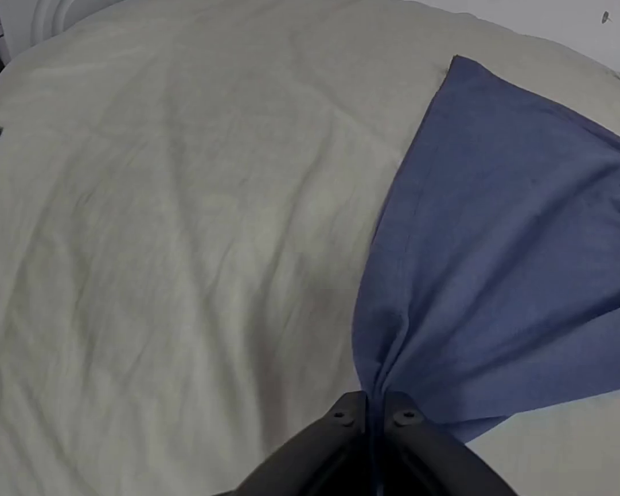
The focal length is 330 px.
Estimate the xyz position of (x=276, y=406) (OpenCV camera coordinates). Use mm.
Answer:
(-19, 78, 150)

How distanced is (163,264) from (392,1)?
0.847 meters

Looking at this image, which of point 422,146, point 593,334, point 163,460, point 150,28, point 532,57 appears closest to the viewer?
point 163,460

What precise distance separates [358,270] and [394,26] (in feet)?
1.725

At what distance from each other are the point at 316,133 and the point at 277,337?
0.589 ft

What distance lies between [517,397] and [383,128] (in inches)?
9.62

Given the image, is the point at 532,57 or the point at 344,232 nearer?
the point at 344,232

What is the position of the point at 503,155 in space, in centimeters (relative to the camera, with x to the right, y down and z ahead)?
(17.7, -8.9, 25.8)

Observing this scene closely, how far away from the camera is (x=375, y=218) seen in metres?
0.220

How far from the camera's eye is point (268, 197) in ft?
0.749

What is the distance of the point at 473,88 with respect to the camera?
0.332 m

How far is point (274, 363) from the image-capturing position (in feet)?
0.534

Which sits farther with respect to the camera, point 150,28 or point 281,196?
point 150,28

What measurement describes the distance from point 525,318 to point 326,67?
339 mm

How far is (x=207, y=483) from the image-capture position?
126 millimetres

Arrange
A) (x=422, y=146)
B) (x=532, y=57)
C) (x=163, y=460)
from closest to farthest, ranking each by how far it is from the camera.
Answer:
(x=163, y=460) < (x=422, y=146) < (x=532, y=57)

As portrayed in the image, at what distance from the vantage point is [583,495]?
0.104 metres

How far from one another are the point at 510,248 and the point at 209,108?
0.292m

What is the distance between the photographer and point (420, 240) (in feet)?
0.670

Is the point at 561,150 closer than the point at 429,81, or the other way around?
the point at 561,150

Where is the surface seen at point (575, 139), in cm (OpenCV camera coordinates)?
(30.6, -13.4, 28.0)

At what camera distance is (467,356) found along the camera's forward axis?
6.31 inches

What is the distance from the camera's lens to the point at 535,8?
639 mm
